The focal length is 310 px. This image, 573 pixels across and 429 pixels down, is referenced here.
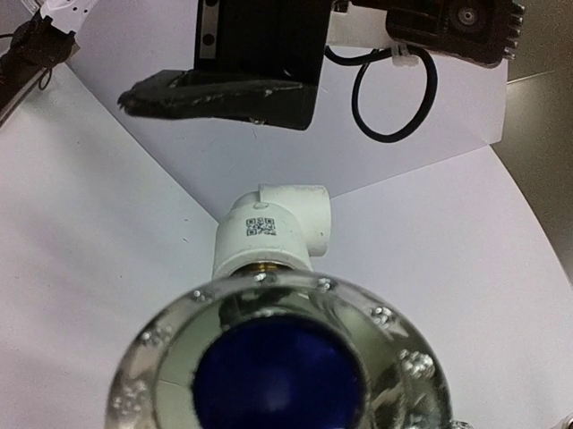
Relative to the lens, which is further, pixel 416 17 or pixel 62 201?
pixel 62 201

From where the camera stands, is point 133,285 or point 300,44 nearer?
point 300,44

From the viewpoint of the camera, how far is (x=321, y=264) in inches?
34.05

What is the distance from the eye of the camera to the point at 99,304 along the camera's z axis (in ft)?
1.464

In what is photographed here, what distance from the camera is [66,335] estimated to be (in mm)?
361

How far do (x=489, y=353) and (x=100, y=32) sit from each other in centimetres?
109.7

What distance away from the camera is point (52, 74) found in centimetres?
45.3

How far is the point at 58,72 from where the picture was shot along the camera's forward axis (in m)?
0.470

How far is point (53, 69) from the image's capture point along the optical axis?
457 millimetres

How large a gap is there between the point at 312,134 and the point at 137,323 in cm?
60.4

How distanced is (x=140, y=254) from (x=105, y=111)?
334mm

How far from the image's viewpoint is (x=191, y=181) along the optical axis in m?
0.843

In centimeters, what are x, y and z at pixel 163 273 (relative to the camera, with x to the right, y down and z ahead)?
(-25.7, 12.9, 64.1)

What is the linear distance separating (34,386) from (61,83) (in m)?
0.547

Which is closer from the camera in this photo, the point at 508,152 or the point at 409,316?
the point at 409,316

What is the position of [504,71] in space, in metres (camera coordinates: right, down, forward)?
(0.607, -0.389, 0.619)

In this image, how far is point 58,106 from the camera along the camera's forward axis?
1.522 feet
